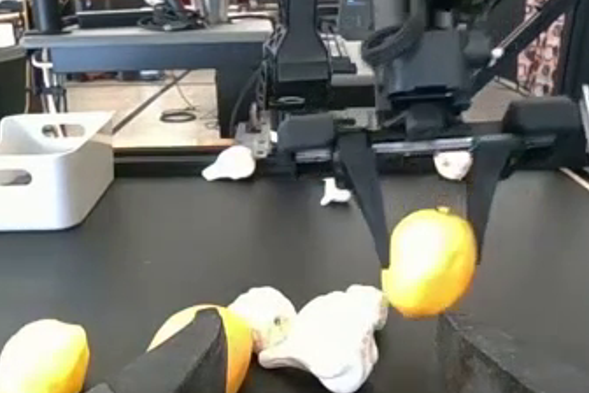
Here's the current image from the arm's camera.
How far forward of the tool tip is the round yellow fruit at (239, 335), along the tool axis? Measure in centimeters. Return JSON.
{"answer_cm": 20.8}

Forward gap along the tool axis between gripper tips and the lemon at (426, 279)? Measure in centimeters. Return JSON.
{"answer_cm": 20.8}

does the gripper need to shift right to line up with the round yellow fruit at (239, 335)
Return JSON.
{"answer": false}

Is the lemon at (426, 279) leftwards compared to the claw? Return JSON.
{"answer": false}

